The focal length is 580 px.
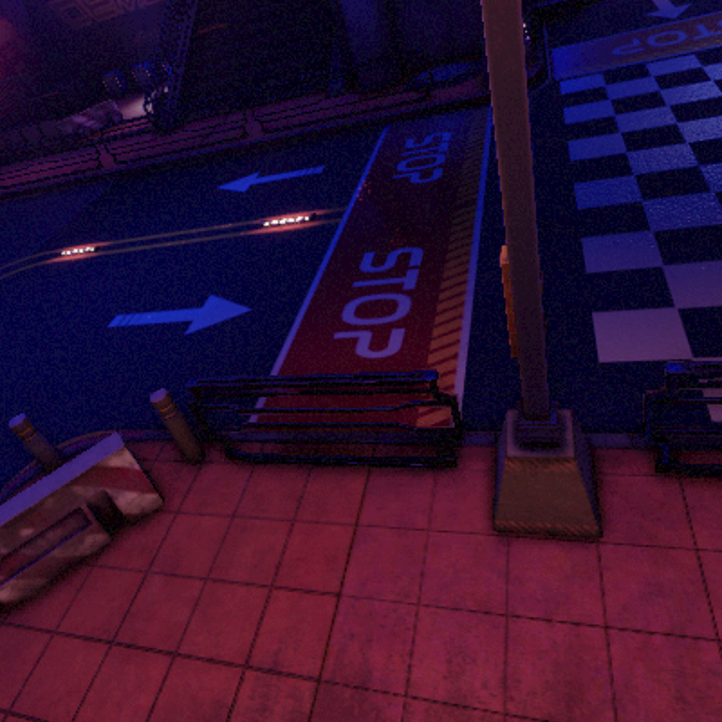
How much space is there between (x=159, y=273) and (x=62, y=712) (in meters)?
8.29

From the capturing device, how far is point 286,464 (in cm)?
645

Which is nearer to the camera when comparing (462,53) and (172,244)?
(172,244)

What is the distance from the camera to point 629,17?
16.5 m

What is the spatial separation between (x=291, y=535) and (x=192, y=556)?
41.5 inches

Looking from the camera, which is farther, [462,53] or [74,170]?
[74,170]

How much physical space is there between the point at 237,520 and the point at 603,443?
3718 mm

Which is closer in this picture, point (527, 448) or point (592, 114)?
point (527, 448)

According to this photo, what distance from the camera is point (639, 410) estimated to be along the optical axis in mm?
6181

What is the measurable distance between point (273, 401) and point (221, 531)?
6.84ft

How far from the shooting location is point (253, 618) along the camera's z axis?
5.16 meters

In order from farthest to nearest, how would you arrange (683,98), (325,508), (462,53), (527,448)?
(462,53) → (683,98) → (325,508) → (527,448)

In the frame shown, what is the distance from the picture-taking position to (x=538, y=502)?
500 centimetres

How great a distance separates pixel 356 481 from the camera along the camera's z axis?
606 centimetres

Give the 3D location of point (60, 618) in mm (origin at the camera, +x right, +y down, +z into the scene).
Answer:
(-2994, 2540, 5598)

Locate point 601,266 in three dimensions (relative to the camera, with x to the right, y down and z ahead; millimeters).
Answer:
(3260, -1314, 8157)

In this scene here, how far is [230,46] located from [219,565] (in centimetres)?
2012

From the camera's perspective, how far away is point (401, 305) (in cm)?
857

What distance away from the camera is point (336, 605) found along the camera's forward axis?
5091mm

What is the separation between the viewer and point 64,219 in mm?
15744

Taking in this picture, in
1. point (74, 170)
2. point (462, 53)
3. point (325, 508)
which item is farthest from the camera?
point (74, 170)

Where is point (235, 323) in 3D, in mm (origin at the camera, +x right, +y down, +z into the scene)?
(-2088, -615, 9300)

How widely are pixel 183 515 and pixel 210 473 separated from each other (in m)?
0.57
